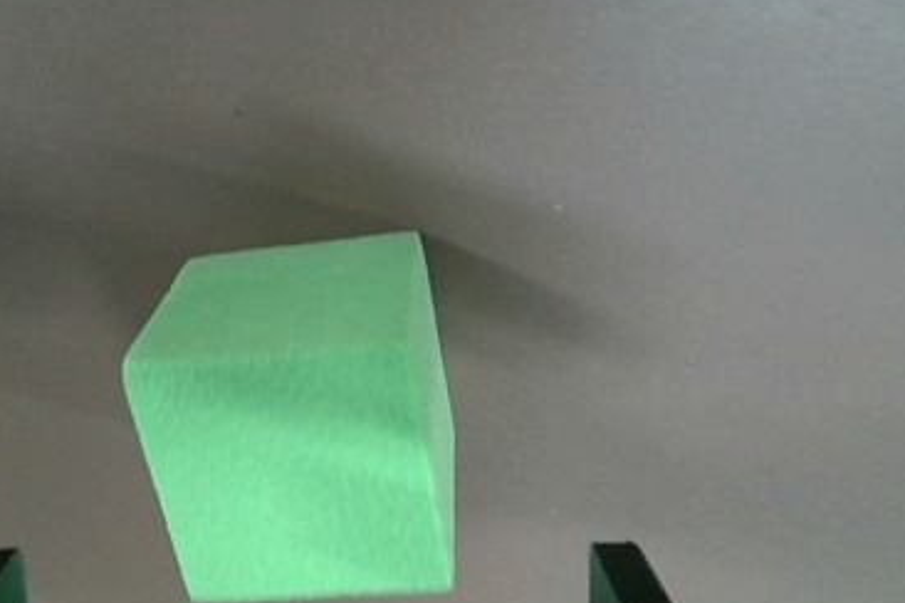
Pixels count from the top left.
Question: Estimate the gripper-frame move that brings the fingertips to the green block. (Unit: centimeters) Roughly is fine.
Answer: left: 1 centimeter / up: 2 centimeters / forward: 3 centimeters

